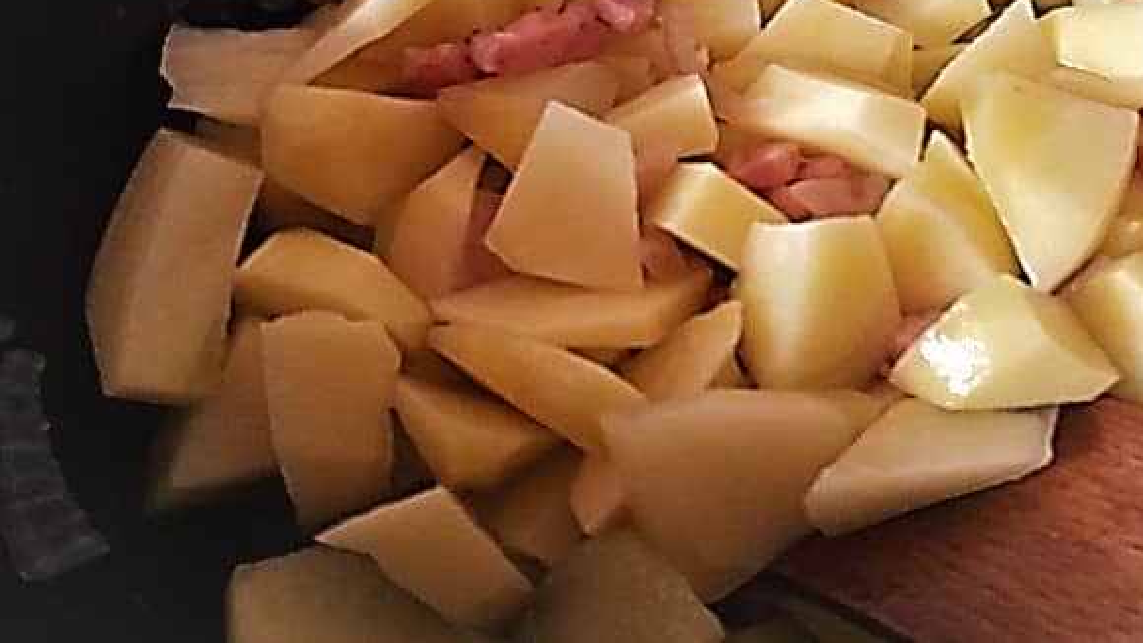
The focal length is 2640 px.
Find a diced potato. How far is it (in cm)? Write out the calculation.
Pixel: (580, 310)
Opposite edges: (434, 310), (698, 306)
Span in pixels = √((698 − 434)² + (310 − 306)²) = 264 px
Real span ≈ 4.1 cm
Distance = focal length × real span ÷ span in pixels = 2640 × 4.1 ÷ 264 = 41.0 cm
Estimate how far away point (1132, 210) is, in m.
0.434
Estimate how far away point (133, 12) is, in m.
0.416
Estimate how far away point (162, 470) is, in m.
0.406
